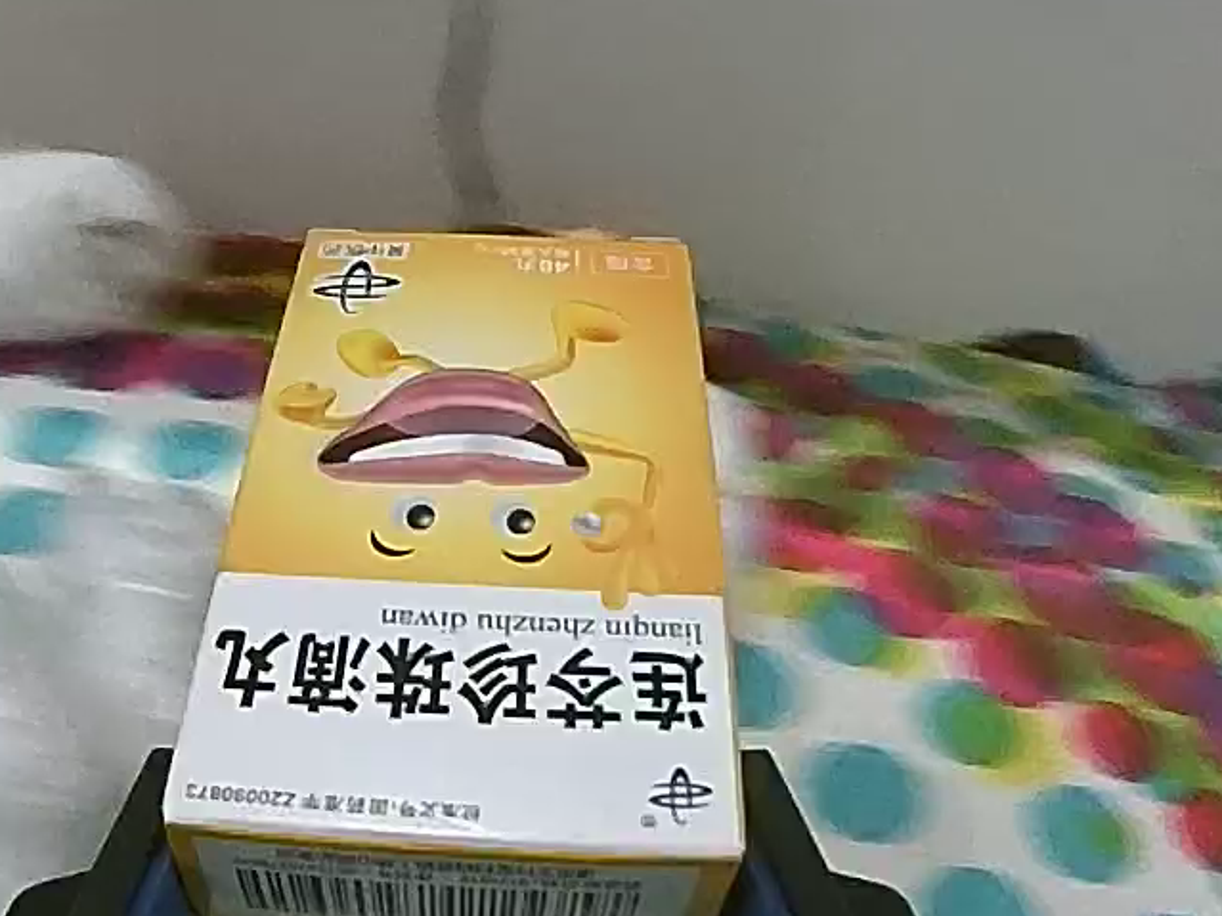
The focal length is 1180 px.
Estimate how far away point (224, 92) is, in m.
0.349
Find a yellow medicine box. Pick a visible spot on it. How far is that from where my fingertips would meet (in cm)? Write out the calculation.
Where the fingertips would meet: at (470, 803), depth ~ 12.9 cm
Yellow medicine box: at (463, 559), depth ~ 11.3 cm
Ahead = object depth - fingertip depth = 11.3 - 12.9 = -1.6 cm
Right of the fingertips ~ -0.1 cm
Down from the fingertips ~ -2.9 cm
Straight-line distance = sqrt(ahead**2 + right**2 + down**2) = sqrt((-1.6)**2 + (-0.1)**2 + (-2.9)**2) = 3.3 cm
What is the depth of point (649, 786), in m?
0.097
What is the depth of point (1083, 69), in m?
0.301
